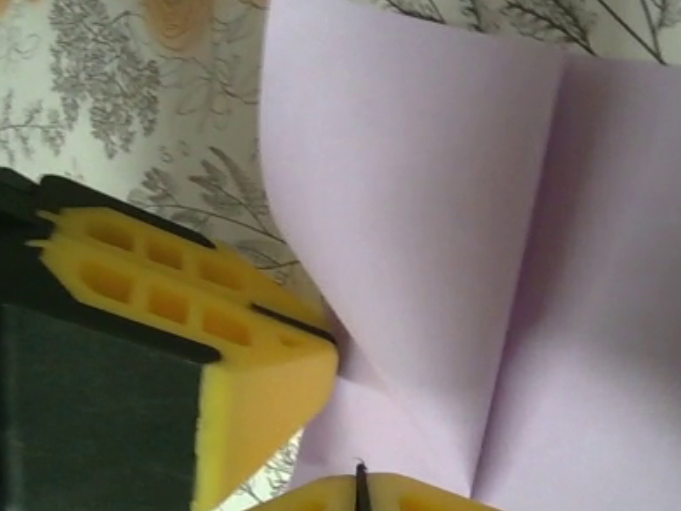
<question>What's the depth of the point at (226, 113) in this frame? Use centimetres. Leave out the unit.</question>
<answer>17.9</answer>
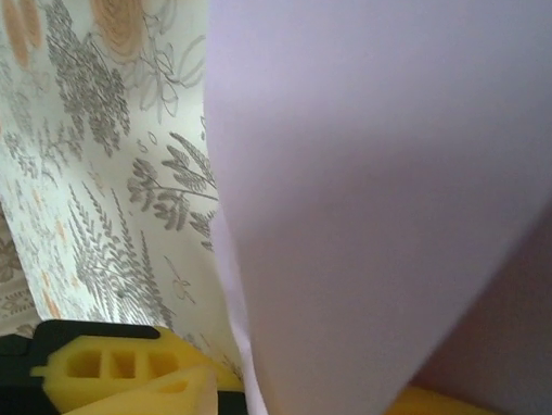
<question>What's the depth of the point at (364, 361) in this frame? Use centimetres. Leave out the unit.</question>
<answer>7.5</answer>
